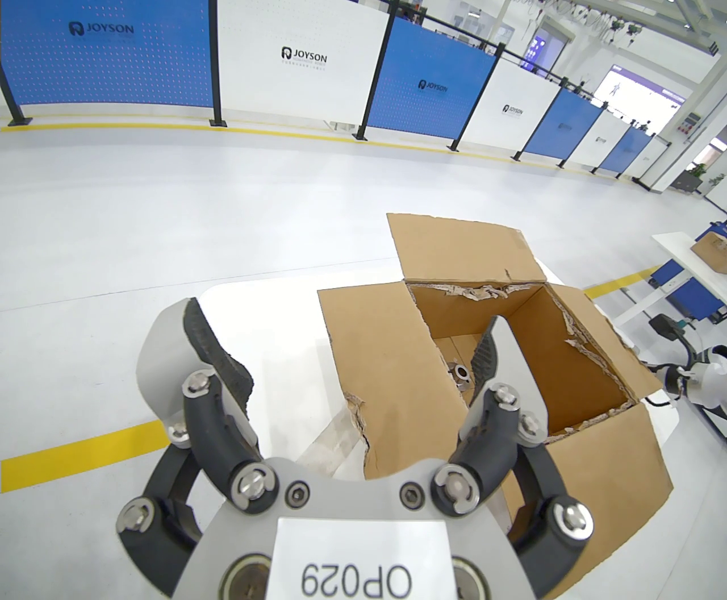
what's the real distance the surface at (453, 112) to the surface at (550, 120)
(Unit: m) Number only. 1.68
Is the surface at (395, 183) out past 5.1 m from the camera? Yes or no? No.
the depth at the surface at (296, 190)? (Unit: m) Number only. 1.95
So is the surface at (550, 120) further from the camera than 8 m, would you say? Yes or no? No.
